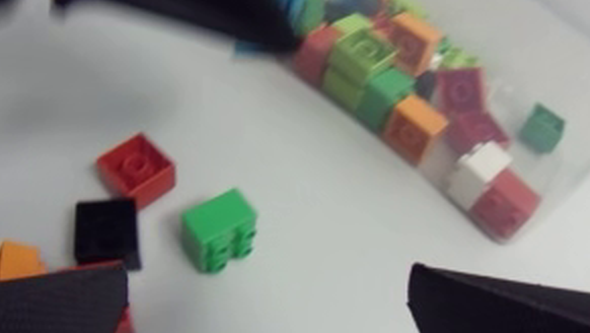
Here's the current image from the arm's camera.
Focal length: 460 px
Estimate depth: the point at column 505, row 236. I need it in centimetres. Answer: ~25.8 cm
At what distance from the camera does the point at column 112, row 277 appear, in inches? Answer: ~3.6 in
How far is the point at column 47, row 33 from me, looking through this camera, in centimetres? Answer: ~32.8 cm
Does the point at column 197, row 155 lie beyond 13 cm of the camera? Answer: yes
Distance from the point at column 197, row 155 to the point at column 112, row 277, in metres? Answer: ~0.186 m
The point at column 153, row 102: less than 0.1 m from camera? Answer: no
